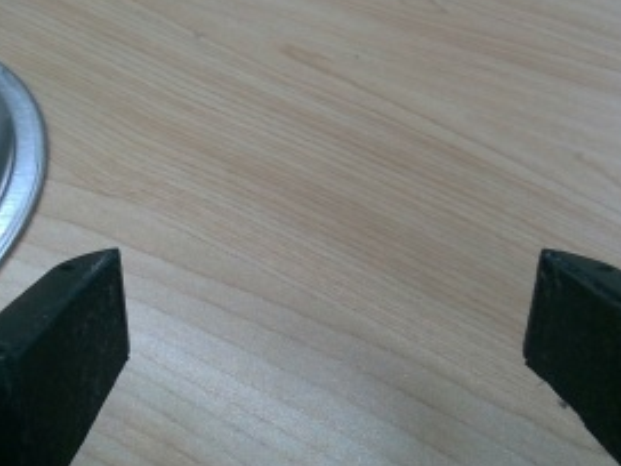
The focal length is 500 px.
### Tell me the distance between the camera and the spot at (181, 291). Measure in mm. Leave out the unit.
143

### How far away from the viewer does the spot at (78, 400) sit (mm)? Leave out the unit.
76

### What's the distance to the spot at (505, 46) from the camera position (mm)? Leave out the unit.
210

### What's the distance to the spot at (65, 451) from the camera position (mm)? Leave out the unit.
71

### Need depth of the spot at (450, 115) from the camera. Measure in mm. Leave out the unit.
187

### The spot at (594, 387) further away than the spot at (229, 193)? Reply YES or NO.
NO

